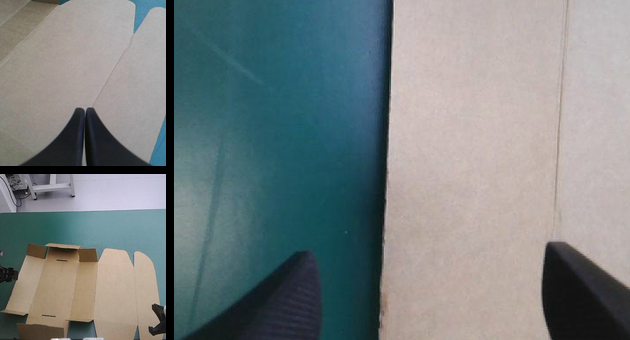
Say whether I should move up or down, in my camera's view, to point at the teal-green cover at (264, 108).
up
sideways offset the teal-green cover at (264, 108) vs gripper
Give it in cm. No need to be exact. Just the number. Use signs: + is right.
-8
Depth of the teal-green cover at (264, 108) from the viewer? Give it in cm. No need to be exact. Just the number.
23
